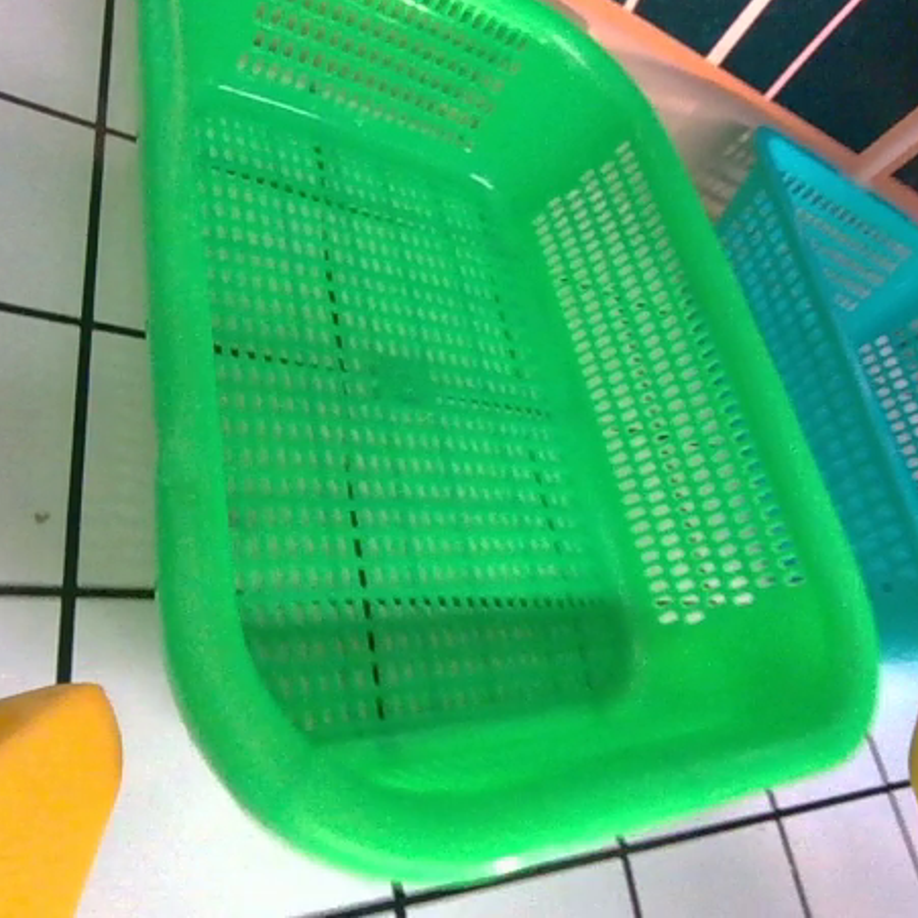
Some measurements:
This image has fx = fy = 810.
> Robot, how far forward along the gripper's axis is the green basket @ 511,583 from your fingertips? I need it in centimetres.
20.6 centimetres
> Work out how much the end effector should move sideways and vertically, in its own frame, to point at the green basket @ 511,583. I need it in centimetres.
0.2 centimetres to the right and 13.4 centimetres down
